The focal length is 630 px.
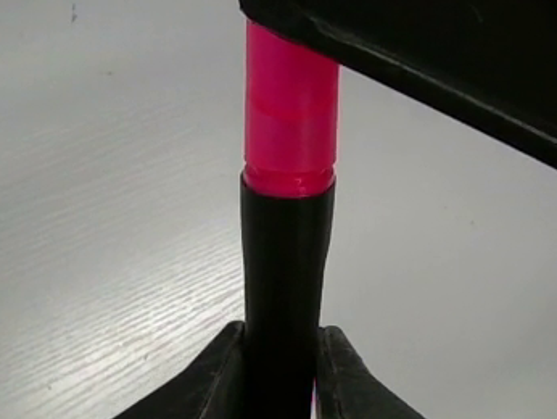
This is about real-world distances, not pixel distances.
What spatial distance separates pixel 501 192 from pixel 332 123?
40.0 centimetres

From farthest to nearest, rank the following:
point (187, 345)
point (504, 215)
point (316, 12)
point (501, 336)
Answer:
1. point (504, 215)
2. point (501, 336)
3. point (187, 345)
4. point (316, 12)

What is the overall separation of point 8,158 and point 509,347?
33.5cm

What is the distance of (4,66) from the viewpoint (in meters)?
0.413

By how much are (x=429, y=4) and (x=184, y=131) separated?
34.5 cm

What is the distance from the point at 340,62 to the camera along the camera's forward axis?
0.312 feet

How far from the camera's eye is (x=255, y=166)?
0.110 meters

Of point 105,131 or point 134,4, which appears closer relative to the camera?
point 105,131

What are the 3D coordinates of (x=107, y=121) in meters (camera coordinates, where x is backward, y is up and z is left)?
(-0.412, 0.055, 0.109)

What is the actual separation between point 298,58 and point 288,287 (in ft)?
0.133

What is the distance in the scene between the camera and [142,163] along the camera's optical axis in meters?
0.403

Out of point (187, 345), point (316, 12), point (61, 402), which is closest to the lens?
point (316, 12)

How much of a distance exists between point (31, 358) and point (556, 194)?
39.5cm

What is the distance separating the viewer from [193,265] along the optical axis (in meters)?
0.376

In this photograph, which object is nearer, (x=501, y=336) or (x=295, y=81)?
(x=295, y=81)

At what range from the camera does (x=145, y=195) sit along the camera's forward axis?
0.391 meters

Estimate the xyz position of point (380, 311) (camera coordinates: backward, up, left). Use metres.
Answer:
(-0.392, -0.065, -0.065)

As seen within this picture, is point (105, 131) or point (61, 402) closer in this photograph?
point (61, 402)

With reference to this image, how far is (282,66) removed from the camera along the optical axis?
102 mm

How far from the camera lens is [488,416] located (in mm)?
373

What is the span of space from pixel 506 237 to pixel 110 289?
0.279m

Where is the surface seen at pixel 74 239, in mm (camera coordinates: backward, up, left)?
(-364, -17, 116)

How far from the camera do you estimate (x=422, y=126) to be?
488 mm
